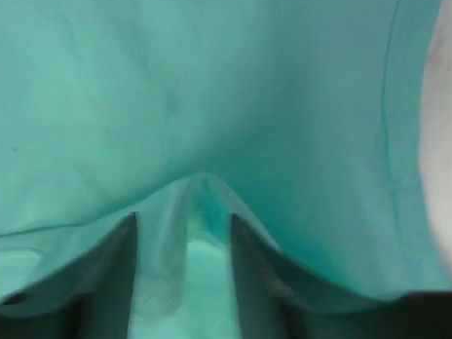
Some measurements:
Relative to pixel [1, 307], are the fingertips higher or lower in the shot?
higher
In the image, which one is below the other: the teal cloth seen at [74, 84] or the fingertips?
the fingertips
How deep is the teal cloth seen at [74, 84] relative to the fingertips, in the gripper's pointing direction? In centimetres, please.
9.3 cm
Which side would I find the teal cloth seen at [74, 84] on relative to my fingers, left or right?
left
